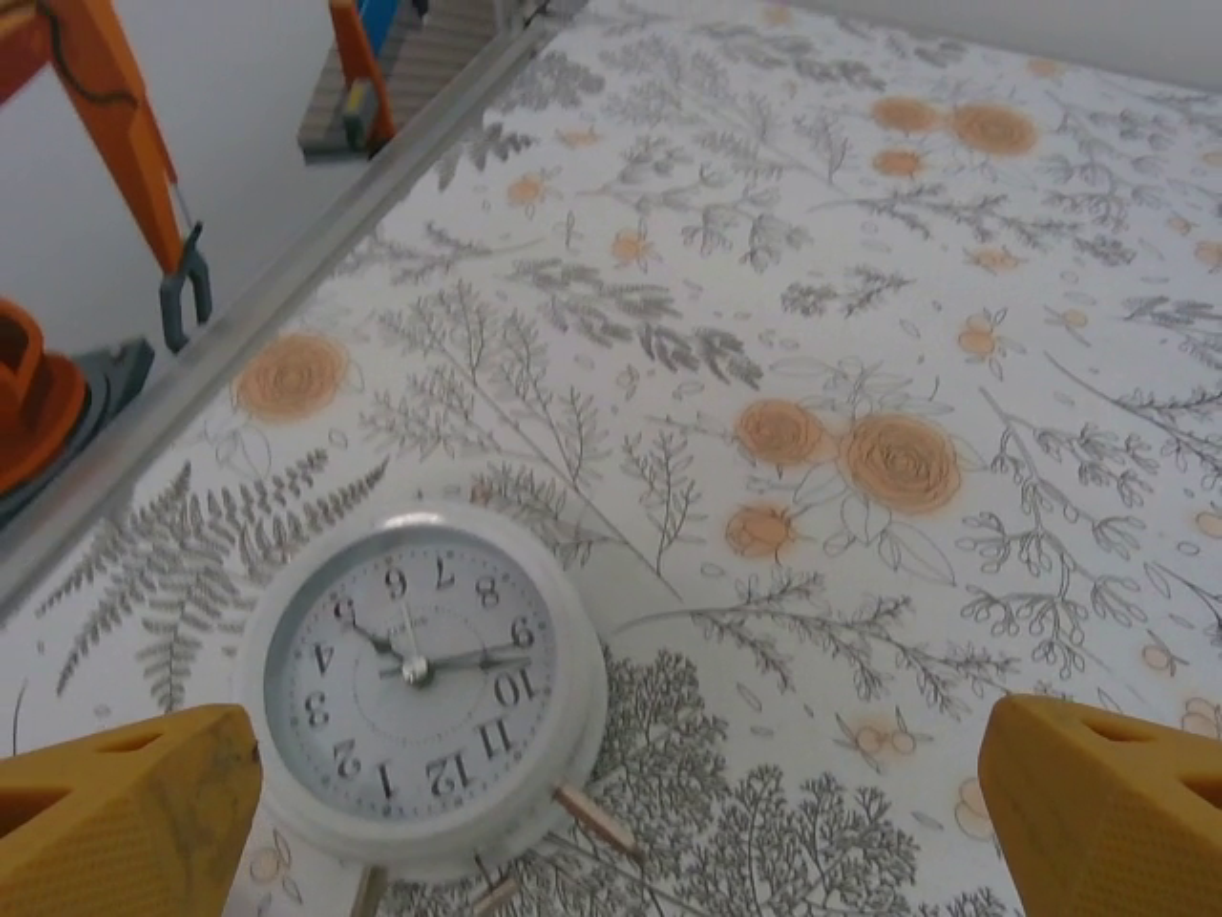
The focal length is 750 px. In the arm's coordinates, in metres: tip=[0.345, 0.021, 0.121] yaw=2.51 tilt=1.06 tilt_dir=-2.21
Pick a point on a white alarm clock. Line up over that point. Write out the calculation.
White alarm clock: pixel (413, 679)
Spot straight below the gripper: (615, 863)
Offset right in the picture: about -0.046 m
Offset up in the picture: about 0.032 m
Picture right, in the arm's axes = (cos(yaw), sin(yaw)) = (cos(2.51), sin(2.51)) = (-0.807, 0.590)
Picture up, in the arm's axes = (-sin(yaw), cos(yaw)) = (-0.590, -0.807)
Move = offset right * picture right + offset up * picture up = -0.046 * (-0.807, 0.590) + 0.032 * (-0.590, -0.807) = (0.018, -0.053) m
Goal = tip + move = (0.345, 0.021) + (0.018, -0.053) = (0.363, -0.032) m
Length of the move = sqrt(0.018^2 + (-0.053)^2) = 0.056 m
Lined up already (within 0.02 m)? 0.056 >= 0.02, so no
